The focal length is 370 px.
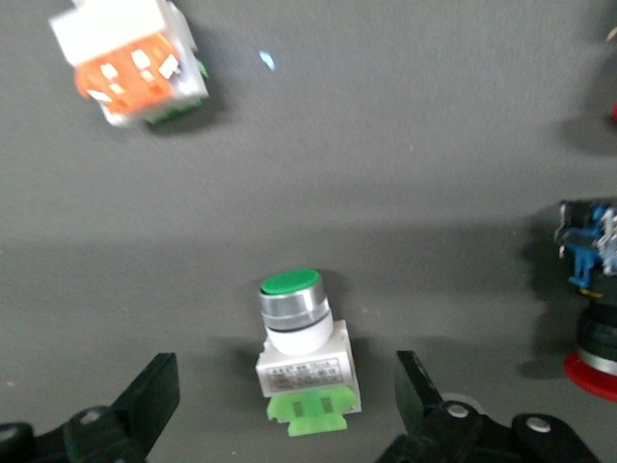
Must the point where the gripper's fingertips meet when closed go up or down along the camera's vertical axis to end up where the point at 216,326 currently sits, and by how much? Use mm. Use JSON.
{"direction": "up", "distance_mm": 19}

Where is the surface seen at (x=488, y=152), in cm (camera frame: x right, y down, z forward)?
(7.2, -3.4, 15.2)

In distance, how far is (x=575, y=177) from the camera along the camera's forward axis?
0.500 feet

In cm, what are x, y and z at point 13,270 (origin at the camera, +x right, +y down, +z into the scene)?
(-14.1, 1.6, 17.5)

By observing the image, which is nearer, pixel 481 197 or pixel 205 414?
pixel 481 197

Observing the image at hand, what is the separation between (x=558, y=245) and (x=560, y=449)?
0.096 metres

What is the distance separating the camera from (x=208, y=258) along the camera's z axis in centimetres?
16.9

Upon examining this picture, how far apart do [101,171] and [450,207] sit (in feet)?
0.498

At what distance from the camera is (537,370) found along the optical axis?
0.171m

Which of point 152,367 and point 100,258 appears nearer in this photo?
point 152,367

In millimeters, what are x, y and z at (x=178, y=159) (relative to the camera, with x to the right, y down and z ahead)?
(-57, -33, 160)

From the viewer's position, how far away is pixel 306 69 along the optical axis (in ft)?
0.489

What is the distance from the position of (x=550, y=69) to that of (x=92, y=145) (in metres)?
0.191

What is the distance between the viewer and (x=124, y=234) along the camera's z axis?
168mm

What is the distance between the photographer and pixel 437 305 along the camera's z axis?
0.168 meters

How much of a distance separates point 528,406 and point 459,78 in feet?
0.501

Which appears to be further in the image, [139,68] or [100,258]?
[100,258]

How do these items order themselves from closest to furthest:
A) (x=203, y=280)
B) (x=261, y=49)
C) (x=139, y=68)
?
(x=139, y=68), (x=261, y=49), (x=203, y=280)

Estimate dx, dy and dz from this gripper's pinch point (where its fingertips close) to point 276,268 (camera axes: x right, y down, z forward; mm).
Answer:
(-6, -47, 4)

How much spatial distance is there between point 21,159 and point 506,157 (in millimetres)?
208

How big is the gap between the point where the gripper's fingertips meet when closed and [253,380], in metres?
0.026

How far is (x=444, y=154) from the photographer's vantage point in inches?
6.03

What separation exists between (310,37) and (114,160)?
0.098 metres

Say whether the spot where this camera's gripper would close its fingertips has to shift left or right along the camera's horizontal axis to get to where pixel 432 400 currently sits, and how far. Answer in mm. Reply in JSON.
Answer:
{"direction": "right", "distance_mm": 48}

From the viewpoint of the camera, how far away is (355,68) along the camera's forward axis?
0.486 ft

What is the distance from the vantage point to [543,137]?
0.150 meters

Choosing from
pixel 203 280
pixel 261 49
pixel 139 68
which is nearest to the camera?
pixel 139 68
